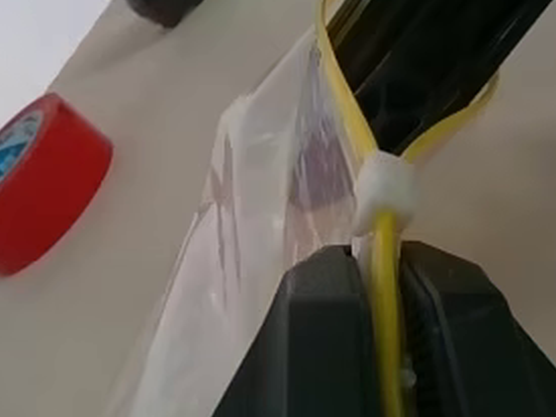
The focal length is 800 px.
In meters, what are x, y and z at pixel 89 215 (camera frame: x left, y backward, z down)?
(0.107, -0.460, 0.004)

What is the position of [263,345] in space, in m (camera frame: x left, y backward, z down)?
(0.001, -0.074, 0.013)

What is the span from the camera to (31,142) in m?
0.467

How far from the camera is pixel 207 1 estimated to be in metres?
0.560

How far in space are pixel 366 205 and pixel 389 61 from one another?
0.070m

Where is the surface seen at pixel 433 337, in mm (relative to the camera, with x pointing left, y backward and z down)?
(-14, -72, 12)

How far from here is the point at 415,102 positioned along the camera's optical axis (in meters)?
0.156

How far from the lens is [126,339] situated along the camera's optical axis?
0.330 metres

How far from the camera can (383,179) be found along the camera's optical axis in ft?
0.290

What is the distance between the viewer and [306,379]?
0.222 ft

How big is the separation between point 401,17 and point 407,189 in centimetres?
7.1

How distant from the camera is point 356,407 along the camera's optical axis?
6.5 centimetres

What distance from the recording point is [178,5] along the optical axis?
0.558 metres

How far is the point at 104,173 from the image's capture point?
1.577 ft
